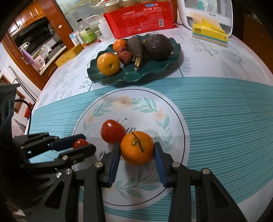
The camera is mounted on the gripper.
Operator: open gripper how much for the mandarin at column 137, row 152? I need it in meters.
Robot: 0.037 m wide.
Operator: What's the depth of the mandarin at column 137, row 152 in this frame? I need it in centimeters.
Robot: 10.2 cm, roughly.
